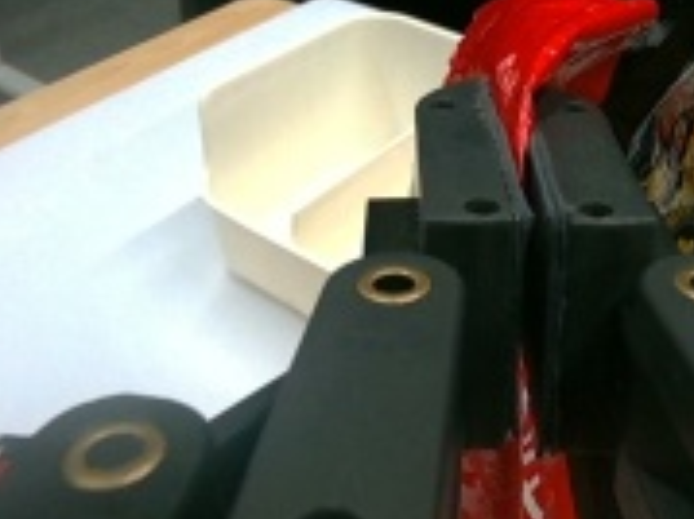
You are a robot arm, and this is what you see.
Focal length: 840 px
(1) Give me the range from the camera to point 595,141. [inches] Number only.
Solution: 3.8
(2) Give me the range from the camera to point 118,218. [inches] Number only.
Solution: 18.3
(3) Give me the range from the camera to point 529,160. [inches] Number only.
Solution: 3.8
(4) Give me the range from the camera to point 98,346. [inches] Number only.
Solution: 15.5
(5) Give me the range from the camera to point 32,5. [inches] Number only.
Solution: 87.2
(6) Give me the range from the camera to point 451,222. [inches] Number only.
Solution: 3.2
